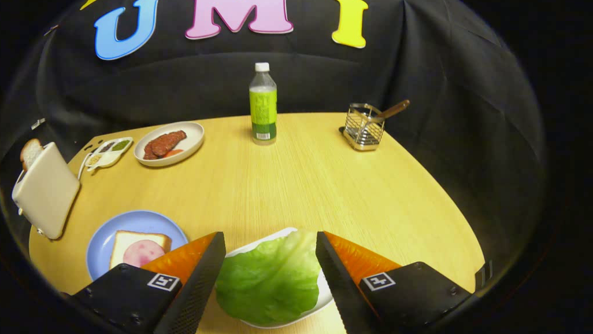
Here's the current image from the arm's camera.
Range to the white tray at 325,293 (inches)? Roughly 6.9 in.
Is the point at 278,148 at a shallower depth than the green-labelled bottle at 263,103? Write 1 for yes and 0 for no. 0
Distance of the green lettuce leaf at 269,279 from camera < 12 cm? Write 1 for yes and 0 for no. 0
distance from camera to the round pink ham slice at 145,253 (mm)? 161 mm or so.
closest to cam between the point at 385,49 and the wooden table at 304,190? The wooden table at 304,190, it seems.
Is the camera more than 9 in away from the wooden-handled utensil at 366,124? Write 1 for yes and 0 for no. 1
